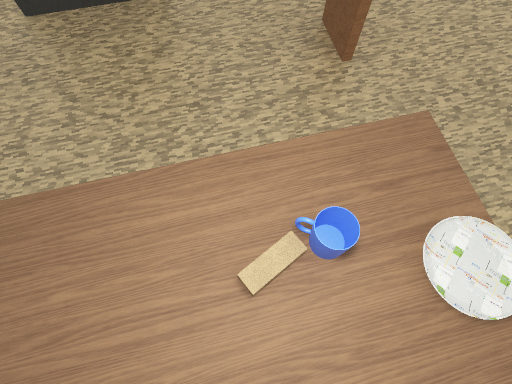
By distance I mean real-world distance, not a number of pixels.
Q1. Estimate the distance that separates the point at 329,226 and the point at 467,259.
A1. Approx. 28.6 centimeters.

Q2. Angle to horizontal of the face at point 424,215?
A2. Approx. 0°.

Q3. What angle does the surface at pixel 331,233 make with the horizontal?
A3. Approx. 1°.

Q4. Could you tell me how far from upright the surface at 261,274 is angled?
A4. Approx. 90°.

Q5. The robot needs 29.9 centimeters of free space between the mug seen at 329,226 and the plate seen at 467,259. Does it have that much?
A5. No.

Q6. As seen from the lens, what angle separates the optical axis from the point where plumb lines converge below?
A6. Approx. 24°.

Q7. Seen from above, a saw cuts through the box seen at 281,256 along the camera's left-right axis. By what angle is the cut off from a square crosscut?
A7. Approx. 50°.

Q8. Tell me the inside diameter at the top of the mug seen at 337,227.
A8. Approx. 8.2 centimeters.

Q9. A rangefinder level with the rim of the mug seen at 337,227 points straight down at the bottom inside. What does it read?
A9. Approx. 9.1 centimeters.

